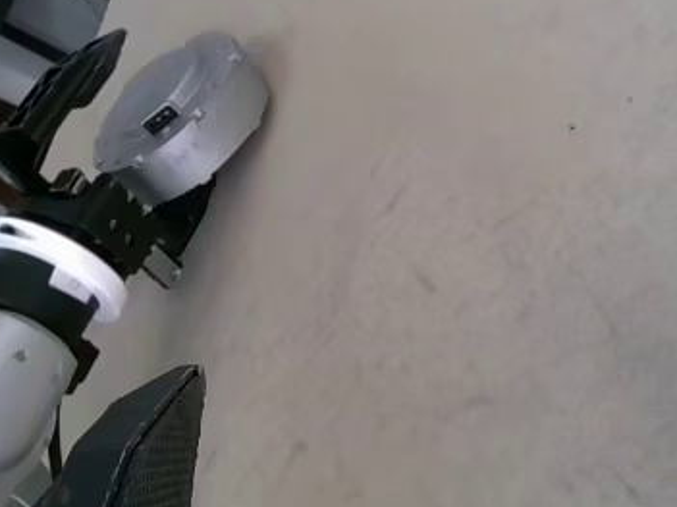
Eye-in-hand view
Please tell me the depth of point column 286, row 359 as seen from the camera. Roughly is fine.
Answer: about 0.28 metres
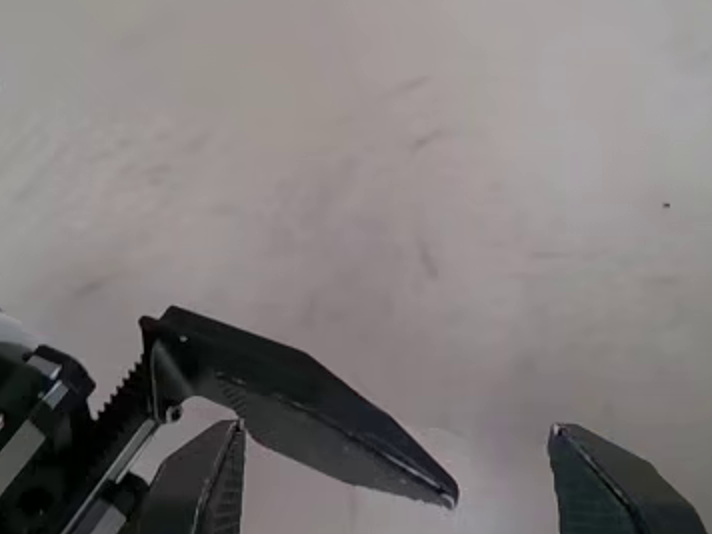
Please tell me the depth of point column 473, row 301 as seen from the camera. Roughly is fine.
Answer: about 0.22 metres
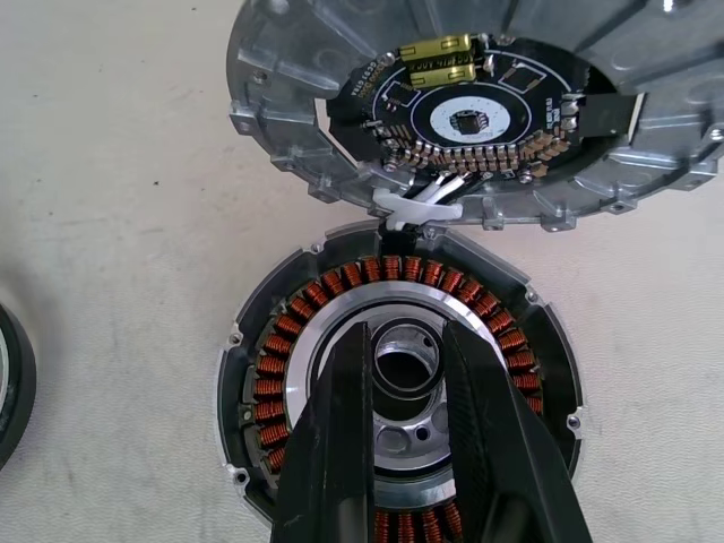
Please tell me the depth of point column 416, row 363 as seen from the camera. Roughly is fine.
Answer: about 0.12 metres
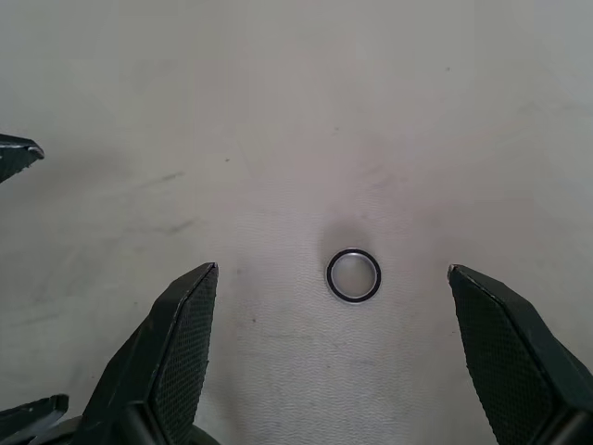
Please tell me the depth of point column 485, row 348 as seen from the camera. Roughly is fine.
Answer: about 0.08 metres
